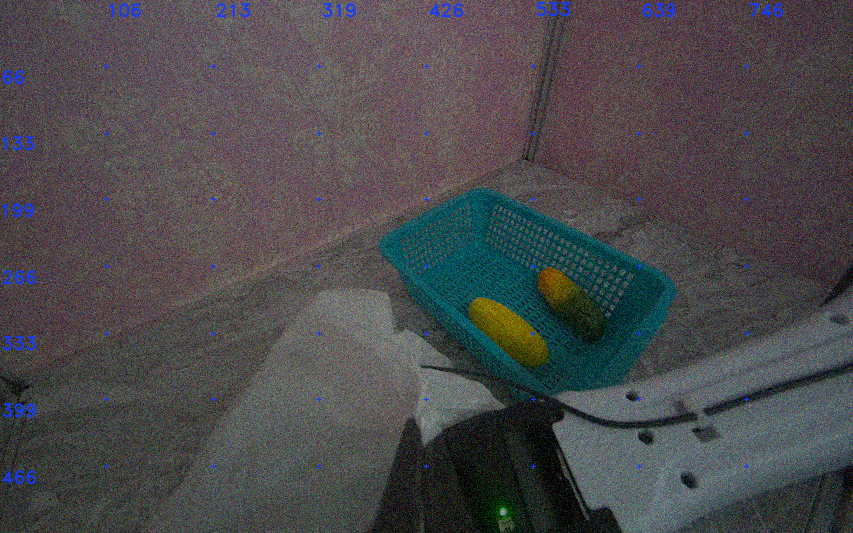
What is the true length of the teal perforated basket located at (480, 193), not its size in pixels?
about 36.5 centimetres
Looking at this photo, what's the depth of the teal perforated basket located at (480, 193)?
about 57.8 centimetres
